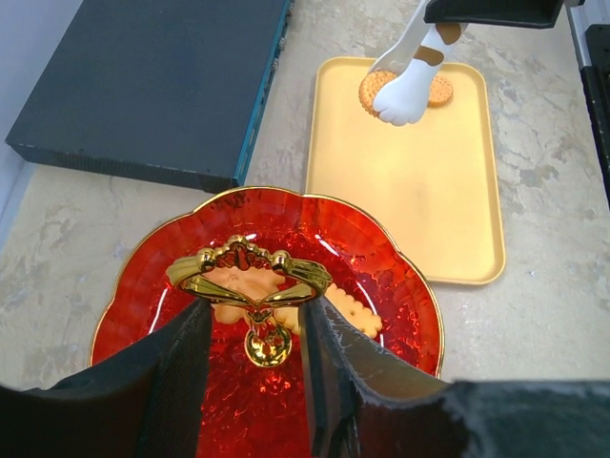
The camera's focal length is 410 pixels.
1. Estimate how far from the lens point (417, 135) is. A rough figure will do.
21 inches
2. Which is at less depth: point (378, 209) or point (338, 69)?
point (378, 209)
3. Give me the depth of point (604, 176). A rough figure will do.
20 inches
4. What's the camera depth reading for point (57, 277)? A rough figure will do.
18 inches
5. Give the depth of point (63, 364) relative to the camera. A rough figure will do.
16 inches
